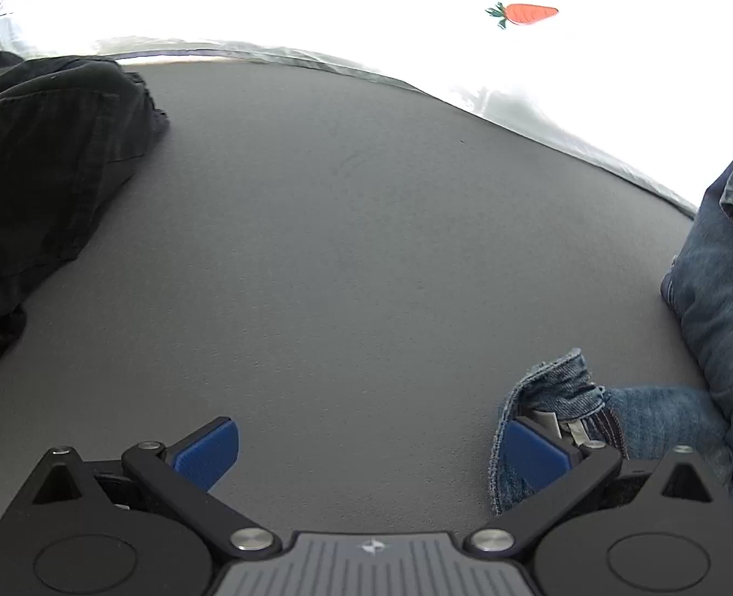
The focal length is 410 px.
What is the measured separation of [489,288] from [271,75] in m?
0.337

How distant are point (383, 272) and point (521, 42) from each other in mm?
286

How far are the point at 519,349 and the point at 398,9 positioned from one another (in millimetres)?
350

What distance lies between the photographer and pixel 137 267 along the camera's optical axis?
25.2 centimetres

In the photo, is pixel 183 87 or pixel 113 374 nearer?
pixel 113 374

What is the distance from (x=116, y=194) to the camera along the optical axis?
27.9 centimetres

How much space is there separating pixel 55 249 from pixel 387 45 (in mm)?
376

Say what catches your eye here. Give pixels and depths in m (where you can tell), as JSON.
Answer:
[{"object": "blue jeans", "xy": [646, 419]}, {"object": "grey table", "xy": [346, 255], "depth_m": 0.293}]

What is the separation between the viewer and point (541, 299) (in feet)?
1.028

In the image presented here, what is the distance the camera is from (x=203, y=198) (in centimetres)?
29.4

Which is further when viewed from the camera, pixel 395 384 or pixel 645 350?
pixel 645 350

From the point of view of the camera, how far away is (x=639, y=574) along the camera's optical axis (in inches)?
1.60

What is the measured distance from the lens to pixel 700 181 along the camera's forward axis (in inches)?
16.37

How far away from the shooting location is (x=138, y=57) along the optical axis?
1.295 feet

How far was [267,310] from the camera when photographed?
0.257 m

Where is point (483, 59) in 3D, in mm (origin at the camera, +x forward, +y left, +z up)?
(372, -124, 258)

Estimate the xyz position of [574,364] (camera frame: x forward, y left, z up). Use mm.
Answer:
(203, -116, -36)
